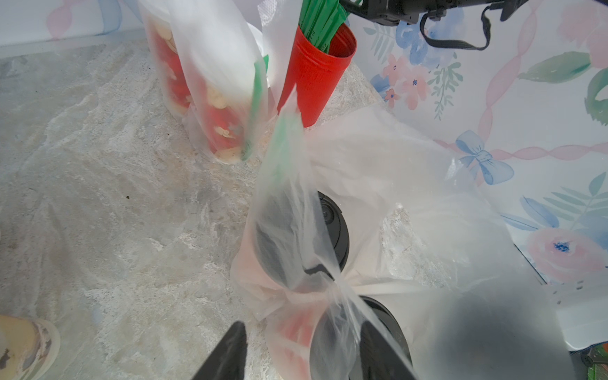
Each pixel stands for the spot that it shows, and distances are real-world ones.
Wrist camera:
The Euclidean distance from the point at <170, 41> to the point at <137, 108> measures 15.2 centimetres.
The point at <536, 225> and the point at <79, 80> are 92.3 centimetres apart.
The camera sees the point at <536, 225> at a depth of 53.3 centimetres.
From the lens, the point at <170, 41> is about 27.4 centimetres away.
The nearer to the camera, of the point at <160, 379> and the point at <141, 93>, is the point at <160, 379>.
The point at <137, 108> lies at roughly 37.3 centimetres from the camera.
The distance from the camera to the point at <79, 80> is 35.7 centimetres.
